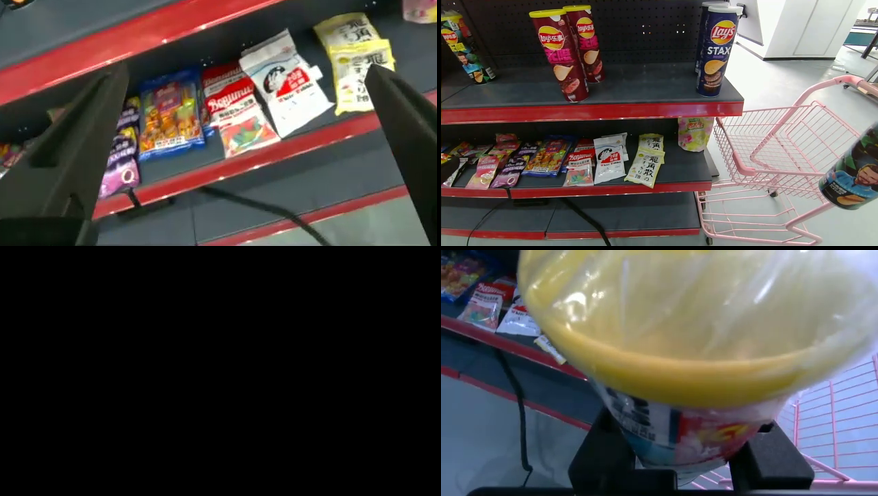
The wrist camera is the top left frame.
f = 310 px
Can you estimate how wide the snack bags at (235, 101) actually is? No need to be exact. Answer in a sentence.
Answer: I'd estimate 115 millimetres.
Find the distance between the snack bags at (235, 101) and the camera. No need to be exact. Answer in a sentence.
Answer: Its depth is about 732 millimetres.
